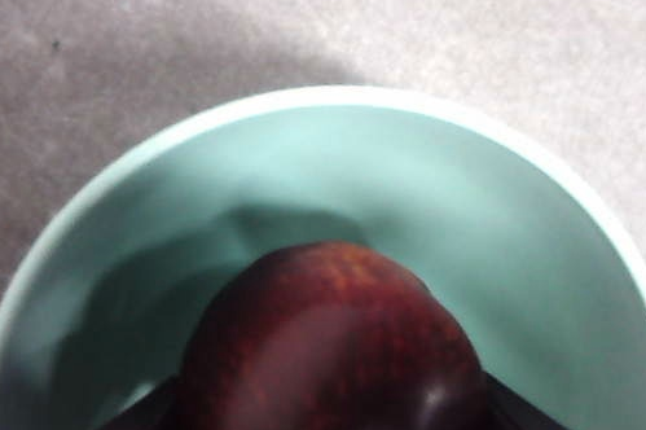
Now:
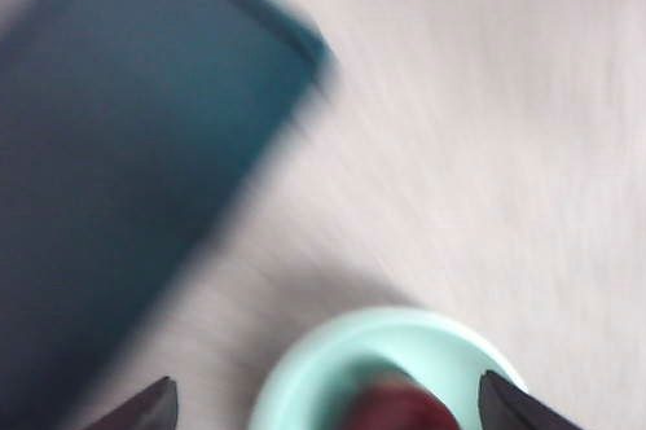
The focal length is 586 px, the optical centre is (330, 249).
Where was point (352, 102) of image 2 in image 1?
out of view
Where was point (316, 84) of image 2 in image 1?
out of view
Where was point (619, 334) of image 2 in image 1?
out of view
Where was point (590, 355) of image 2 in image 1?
out of view
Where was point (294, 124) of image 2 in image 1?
out of view
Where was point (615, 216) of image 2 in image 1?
out of view
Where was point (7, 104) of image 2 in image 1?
out of view
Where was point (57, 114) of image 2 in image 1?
out of view
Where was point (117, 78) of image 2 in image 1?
out of view
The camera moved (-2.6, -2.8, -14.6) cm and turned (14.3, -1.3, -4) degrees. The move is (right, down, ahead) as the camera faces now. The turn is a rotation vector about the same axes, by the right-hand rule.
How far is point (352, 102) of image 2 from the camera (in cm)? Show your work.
Same point in image 1: out of view, so can't triangulate
Depth ≈ 32.6 cm
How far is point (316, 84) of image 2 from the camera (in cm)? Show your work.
Same point in image 1: out of view, so can't triangulate
Depth ≈ 32.1 cm
